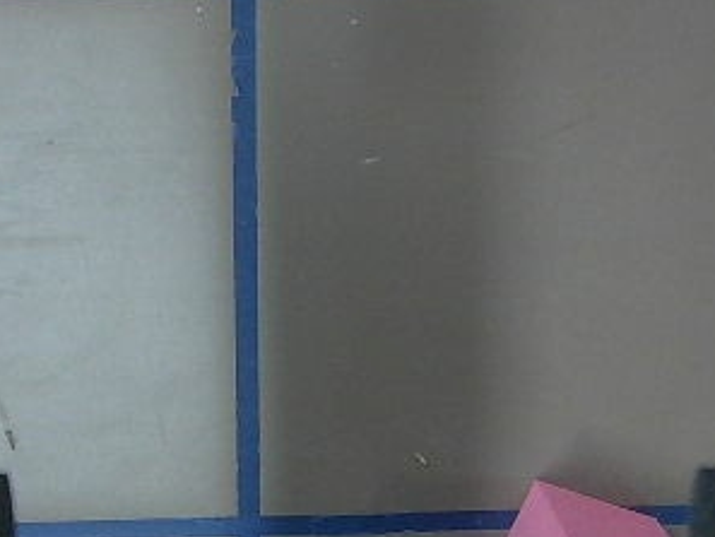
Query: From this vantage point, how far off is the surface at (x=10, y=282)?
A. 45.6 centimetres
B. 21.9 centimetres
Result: A
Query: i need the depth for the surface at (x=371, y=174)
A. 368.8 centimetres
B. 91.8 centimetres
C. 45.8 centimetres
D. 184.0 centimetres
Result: C
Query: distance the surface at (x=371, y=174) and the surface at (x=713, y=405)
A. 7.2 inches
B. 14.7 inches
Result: A
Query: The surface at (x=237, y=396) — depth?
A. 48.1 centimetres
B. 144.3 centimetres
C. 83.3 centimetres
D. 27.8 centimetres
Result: A
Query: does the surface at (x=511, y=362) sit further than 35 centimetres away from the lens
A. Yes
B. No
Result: A
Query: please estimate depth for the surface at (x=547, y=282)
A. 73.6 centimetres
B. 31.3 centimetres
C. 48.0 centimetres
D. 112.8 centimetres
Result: C
